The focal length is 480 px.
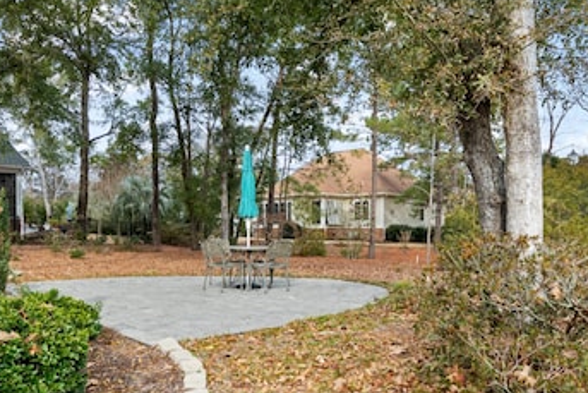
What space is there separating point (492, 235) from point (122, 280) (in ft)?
23.3

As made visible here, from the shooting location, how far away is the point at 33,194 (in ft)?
126

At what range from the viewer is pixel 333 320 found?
18.3ft

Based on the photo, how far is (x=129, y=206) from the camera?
21022mm

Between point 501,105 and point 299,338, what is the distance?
11.1 feet

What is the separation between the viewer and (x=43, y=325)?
2.68 m

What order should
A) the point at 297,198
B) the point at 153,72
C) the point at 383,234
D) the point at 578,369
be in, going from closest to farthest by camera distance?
the point at 578,369
the point at 153,72
the point at 297,198
the point at 383,234

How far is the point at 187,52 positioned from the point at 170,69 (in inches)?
63.7

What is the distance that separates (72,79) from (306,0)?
33.0 ft

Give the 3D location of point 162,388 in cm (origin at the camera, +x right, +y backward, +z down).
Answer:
(-97, -335, 141)

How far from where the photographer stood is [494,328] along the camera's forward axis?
309 cm

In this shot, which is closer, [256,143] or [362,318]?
[362,318]

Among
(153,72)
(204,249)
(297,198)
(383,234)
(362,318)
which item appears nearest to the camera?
(362,318)

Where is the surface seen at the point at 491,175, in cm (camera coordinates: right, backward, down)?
(247, -621, -23)

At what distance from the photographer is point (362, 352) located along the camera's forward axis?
4.22 meters

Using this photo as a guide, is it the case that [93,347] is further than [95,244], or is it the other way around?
[95,244]

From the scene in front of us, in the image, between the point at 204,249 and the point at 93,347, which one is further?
the point at 204,249

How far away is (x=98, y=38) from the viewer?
1552 centimetres

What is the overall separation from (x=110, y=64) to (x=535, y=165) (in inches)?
565

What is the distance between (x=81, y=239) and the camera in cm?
1713

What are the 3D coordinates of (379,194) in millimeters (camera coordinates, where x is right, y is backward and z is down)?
(4670, -26846, 17)

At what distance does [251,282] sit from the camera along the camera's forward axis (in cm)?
843

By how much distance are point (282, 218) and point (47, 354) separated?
14.8 meters
